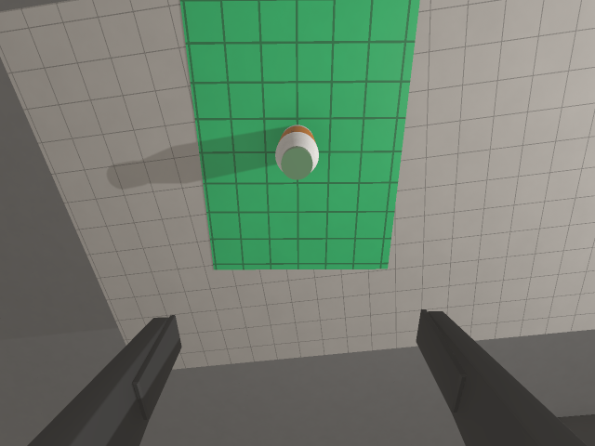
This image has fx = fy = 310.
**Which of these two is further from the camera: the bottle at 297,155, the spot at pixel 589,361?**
The spot at pixel 589,361.

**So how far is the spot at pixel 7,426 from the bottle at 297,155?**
2411 millimetres.

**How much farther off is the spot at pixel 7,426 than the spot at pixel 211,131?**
1262 millimetres.

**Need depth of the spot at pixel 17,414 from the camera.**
1648 millimetres.

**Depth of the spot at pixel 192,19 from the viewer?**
372 millimetres.

